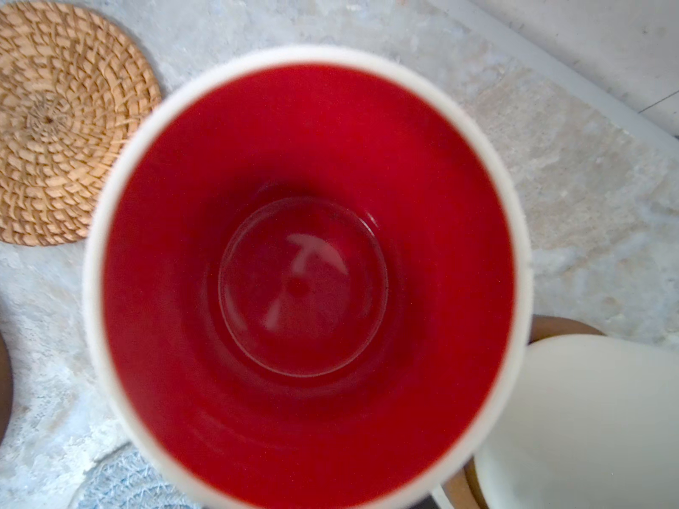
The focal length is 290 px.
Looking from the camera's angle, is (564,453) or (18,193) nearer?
(564,453)

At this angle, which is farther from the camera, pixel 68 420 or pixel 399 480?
pixel 68 420

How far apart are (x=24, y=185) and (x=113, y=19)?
8.6 centimetres

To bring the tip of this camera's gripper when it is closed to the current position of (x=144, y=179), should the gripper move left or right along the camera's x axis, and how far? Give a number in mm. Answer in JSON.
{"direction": "left", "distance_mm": 28}

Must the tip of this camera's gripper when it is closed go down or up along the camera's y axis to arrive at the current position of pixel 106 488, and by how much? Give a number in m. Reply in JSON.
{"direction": "down", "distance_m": 0.040}

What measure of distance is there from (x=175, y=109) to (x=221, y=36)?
127 mm

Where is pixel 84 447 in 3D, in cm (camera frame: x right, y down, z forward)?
(-11.8, 8.3, 11.6)

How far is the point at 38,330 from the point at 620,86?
343 mm

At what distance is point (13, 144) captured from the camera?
12.1 centimetres

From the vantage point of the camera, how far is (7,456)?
110 mm

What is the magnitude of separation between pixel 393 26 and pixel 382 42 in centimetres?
1.0

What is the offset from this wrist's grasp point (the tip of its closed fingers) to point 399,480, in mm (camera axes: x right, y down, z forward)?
(20, -18, -40)

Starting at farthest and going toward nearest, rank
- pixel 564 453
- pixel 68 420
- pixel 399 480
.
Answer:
pixel 68 420
pixel 564 453
pixel 399 480

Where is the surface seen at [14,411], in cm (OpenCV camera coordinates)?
(-14.8, 6.6, 11.3)

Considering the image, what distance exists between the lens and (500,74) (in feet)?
0.554

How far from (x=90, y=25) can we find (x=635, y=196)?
0.289m

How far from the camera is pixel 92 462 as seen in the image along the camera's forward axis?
116 mm

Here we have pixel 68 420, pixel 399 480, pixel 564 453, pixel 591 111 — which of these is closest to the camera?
pixel 399 480

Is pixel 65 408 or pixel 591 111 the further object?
pixel 591 111

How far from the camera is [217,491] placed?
46 millimetres

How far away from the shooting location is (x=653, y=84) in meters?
0.193

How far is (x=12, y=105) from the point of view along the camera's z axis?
123 mm

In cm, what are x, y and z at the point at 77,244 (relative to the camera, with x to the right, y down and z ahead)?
(-12.4, -0.5, 12.5)

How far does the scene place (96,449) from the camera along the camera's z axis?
11.7cm

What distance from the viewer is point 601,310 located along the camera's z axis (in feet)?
0.538

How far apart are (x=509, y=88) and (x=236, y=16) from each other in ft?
0.486

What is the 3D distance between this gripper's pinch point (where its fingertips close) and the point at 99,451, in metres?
0.109
